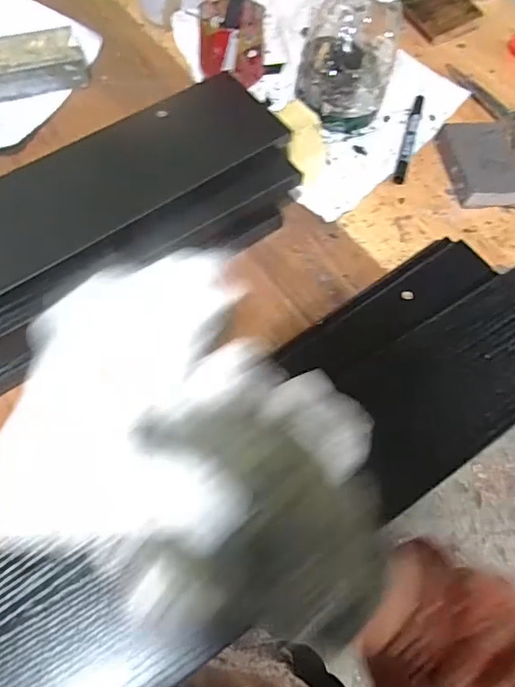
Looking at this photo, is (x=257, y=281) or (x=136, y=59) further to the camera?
(x=136, y=59)

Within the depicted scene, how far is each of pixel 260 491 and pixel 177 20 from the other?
58.8 cm

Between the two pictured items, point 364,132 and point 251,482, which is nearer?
point 251,482

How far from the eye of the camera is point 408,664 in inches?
9.54

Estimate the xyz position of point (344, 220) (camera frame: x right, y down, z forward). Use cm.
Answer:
(8.7, -12.4, 50.9)

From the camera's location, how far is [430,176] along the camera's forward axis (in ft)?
1.782

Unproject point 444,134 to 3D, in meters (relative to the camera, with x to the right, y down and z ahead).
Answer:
(0.204, -0.229, 0.552)

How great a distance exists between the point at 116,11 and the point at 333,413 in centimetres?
57.9

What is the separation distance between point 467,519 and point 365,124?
98.2 centimetres

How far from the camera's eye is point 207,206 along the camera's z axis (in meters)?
0.445

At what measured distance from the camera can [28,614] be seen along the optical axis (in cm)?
30.2

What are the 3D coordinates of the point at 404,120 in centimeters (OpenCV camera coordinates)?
(16.7, -25.4, 57.4)

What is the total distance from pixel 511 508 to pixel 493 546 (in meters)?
0.108

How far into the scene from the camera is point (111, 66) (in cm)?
57.0

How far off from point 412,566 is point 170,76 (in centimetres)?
55.3

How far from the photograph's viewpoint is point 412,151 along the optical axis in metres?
0.549

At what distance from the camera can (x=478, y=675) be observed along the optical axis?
241mm

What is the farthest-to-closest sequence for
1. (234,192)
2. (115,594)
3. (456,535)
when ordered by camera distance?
(456,535) > (234,192) > (115,594)

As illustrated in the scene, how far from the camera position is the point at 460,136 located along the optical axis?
0.539 meters

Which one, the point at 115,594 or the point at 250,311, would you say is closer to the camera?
the point at 115,594

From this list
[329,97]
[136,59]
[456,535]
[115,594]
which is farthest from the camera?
[456,535]

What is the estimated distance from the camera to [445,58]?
62.6 centimetres

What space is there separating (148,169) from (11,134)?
18.4cm
